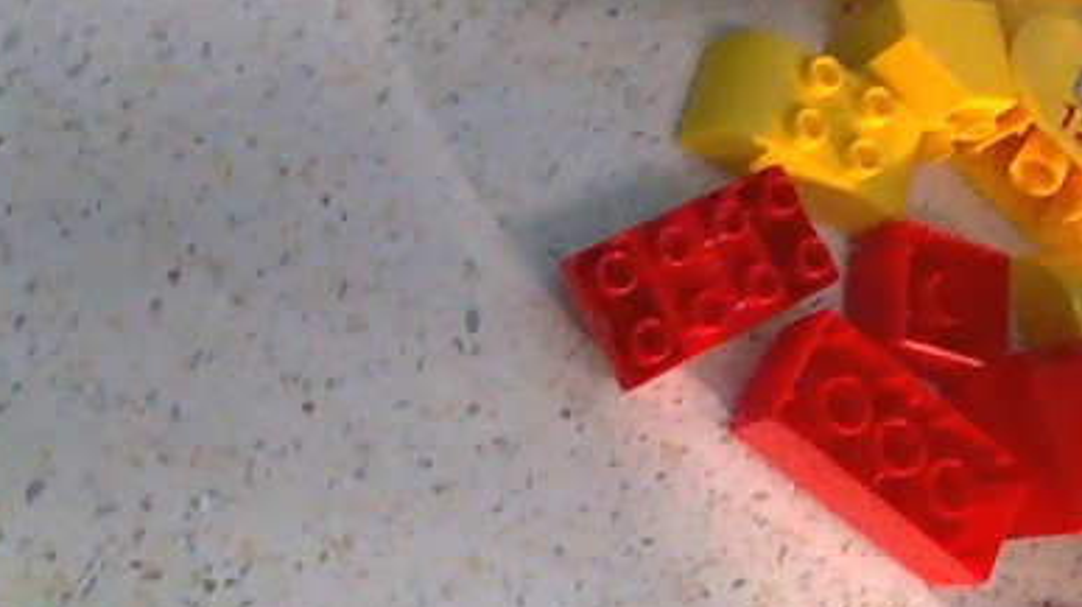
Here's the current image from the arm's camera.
1. Were the photo printed and hung upside down on a wall, which of the long red lego @ <1066, 406> or the red lego brick @ <686, 281> would be seen nearer the floor?
the red lego brick
2. Which side edge of the image is the long red lego @ <1066, 406> not close to, left or right?
left
3. Which of the red lego brick @ <686, 281> or the long red lego @ <1066, 406> would a right-to-left scan of the image pass over second?
the red lego brick
